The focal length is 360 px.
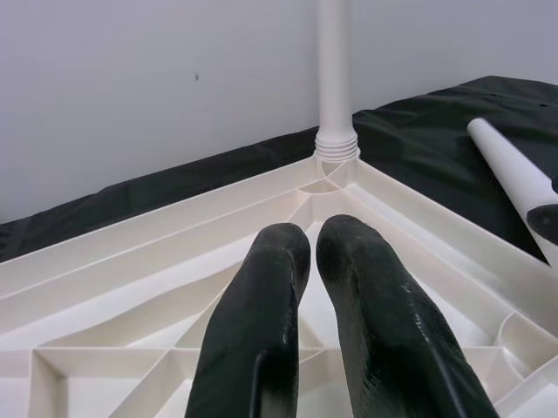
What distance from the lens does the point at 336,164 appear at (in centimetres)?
39.2

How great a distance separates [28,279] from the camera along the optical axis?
1.001 ft

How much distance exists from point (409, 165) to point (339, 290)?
39.3cm

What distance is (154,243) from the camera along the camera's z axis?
0.32 meters

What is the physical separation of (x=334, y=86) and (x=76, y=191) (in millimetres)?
414

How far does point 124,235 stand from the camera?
337 mm

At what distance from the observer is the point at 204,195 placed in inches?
14.70

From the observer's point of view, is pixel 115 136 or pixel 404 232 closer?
pixel 404 232

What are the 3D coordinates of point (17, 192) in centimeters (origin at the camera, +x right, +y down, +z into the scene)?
(-37.7, -2.1, 49.6)

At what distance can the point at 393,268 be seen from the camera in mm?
70

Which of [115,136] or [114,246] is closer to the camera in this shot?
[114,246]

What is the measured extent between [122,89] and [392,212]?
0.41 meters

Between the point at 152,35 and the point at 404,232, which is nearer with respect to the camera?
the point at 404,232

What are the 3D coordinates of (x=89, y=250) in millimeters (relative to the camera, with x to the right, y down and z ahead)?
(-181, 40, 327)

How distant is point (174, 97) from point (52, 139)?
180 millimetres

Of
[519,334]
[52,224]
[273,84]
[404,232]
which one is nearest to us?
[519,334]

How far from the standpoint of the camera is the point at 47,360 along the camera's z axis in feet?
0.77

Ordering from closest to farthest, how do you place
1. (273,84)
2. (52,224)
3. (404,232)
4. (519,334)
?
(519,334)
(404,232)
(52,224)
(273,84)

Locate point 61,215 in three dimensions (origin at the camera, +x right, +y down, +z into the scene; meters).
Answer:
(-0.302, 0.011, 0.478)

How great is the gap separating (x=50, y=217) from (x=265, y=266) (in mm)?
513

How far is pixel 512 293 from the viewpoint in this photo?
0.802 ft

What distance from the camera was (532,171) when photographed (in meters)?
0.33

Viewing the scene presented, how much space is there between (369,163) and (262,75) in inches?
9.84
